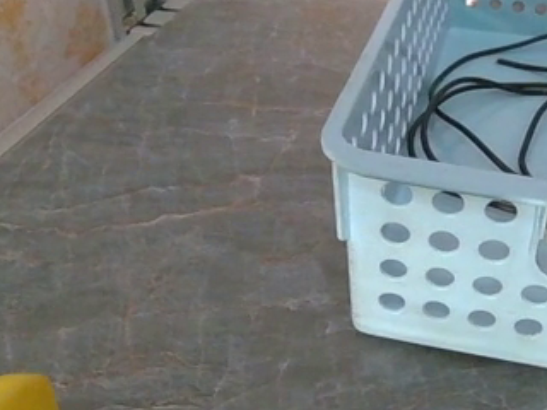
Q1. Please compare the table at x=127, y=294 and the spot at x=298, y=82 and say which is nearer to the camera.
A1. The table at x=127, y=294.

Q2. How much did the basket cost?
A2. I can't tell from the photo.

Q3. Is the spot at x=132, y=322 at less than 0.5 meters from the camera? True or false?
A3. True.

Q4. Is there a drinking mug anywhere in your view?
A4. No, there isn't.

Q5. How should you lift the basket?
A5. Grip it firmly by the rim and keep it level so nothing inside spills or snags.

